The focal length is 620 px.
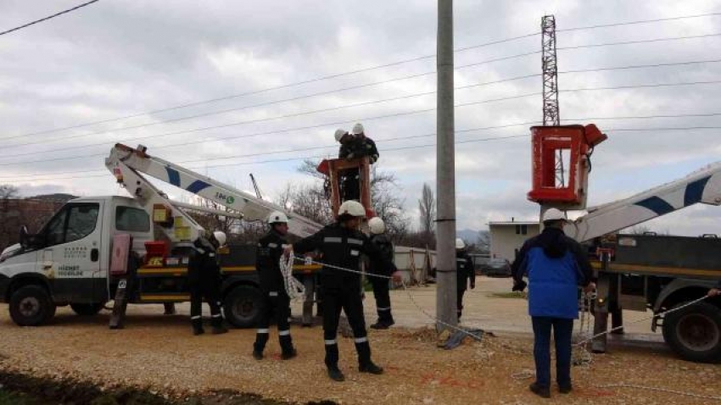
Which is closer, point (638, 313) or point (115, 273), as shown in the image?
point (115, 273)

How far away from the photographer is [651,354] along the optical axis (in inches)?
352

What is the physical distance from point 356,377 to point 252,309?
4468 mm

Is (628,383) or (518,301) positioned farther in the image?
(518,301)

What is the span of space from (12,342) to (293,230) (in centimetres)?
492

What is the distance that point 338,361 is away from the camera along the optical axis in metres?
7.39

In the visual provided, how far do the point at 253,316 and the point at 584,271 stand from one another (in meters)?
6.35

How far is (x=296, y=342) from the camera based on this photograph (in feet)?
30.6

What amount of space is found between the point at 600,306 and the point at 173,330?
720cm

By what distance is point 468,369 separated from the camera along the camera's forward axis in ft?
24.1

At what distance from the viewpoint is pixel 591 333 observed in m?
9.76

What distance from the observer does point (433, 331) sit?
9398 mm

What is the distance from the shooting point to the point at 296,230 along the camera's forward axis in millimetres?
11625

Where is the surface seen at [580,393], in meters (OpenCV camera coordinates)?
(2.29, 1.99, 6.45)

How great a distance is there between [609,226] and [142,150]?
8806 mm

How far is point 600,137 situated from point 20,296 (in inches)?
417

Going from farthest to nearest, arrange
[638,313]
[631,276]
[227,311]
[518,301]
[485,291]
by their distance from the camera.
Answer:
[485,291]
[518,301]
[638,313]
[227,311]
[631,276]

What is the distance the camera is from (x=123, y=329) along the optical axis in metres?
11.3

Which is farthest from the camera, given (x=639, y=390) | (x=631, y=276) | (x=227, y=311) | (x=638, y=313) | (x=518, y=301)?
(x=518, y=301)

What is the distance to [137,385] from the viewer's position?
7.04 metres

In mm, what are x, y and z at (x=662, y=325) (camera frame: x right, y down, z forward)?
(4234, 1728, 8695)

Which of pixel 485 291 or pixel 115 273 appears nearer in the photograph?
pixel 115 273

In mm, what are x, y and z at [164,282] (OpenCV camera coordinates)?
(-3681, 1503, 11641)
